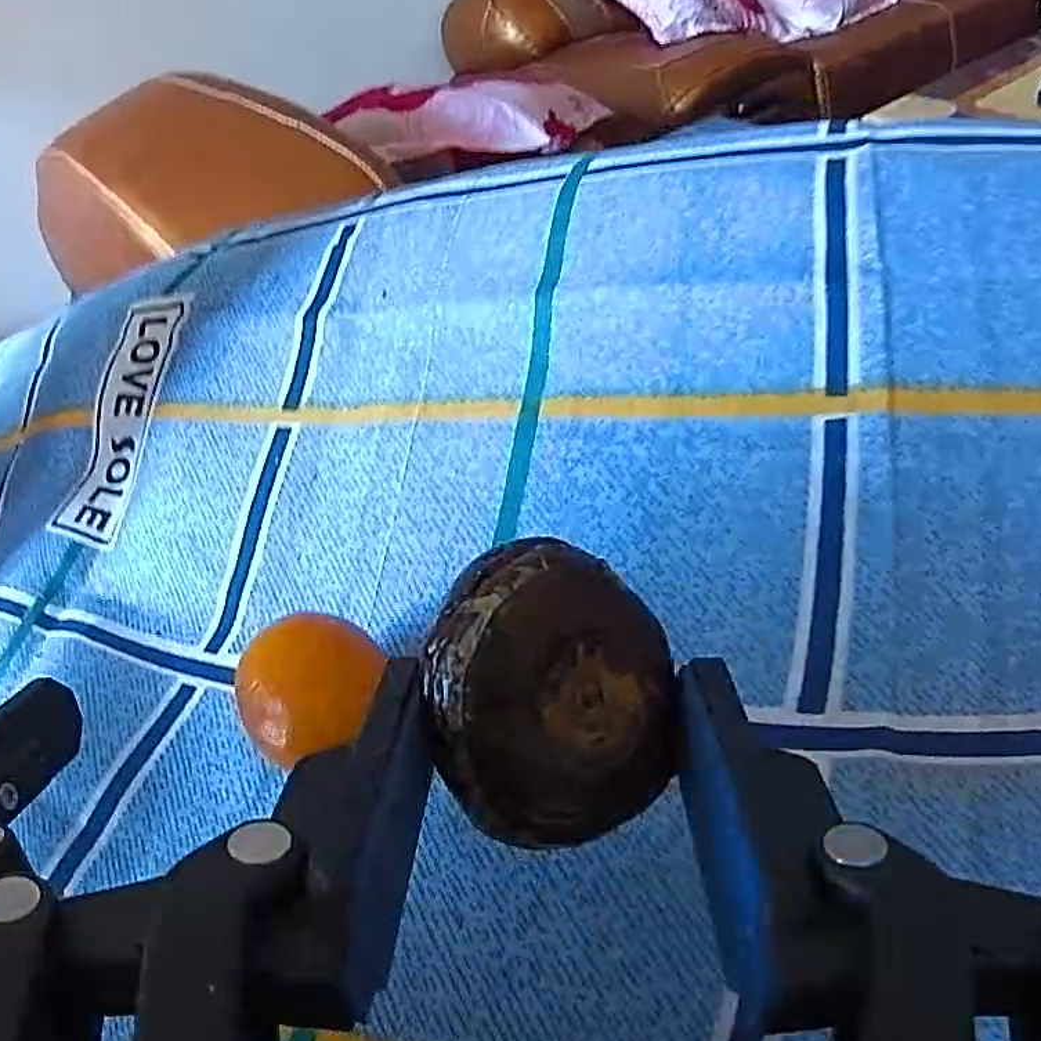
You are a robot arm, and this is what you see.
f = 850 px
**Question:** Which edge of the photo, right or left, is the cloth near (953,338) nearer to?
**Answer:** Right.

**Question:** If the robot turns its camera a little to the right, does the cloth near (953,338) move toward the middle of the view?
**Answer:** Yes.

